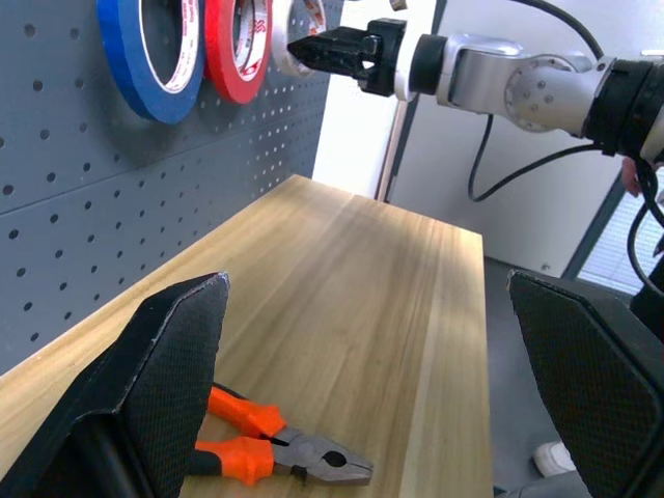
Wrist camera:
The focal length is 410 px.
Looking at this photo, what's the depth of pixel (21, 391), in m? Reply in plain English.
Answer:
About 0.238 metres from the camera.
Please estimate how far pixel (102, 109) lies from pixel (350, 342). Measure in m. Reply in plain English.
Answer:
Around 0.241 metres, point to point.
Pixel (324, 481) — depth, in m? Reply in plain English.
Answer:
Its depth is about 0.212 metres.
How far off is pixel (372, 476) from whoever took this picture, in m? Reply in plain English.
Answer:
0.240 metres from the camera.
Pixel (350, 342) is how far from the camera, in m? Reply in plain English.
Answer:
Around 0.339 metres.
